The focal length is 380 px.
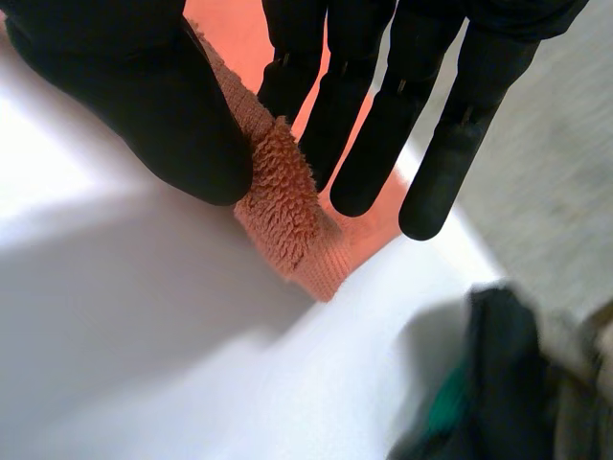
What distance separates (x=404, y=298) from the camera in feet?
0.84

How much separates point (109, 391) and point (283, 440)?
75mm

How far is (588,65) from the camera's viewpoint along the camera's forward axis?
40.4 centimetres

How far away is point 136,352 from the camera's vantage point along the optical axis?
0.471ft

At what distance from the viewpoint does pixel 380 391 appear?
0.672 feet

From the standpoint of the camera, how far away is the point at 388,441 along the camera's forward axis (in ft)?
0.64

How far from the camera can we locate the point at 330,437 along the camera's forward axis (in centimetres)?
17.7

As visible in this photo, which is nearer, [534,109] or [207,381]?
[207,381]

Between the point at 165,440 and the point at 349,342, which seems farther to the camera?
the point at 349,342

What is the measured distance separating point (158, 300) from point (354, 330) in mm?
110

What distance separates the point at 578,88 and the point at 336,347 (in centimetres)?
41.8

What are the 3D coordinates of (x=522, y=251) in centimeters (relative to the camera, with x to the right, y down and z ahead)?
(28.2, 3.2, 48.2)

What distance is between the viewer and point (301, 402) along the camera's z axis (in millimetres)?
174

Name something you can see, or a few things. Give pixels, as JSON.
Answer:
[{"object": "towel", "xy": [288, 201]}]

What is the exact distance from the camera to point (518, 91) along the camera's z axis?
442 mm

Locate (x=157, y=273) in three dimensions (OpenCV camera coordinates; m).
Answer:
(-0.061, 0.020, 0.159)

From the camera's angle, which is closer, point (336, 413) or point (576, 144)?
point (336, 413)

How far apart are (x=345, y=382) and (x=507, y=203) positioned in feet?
1.27
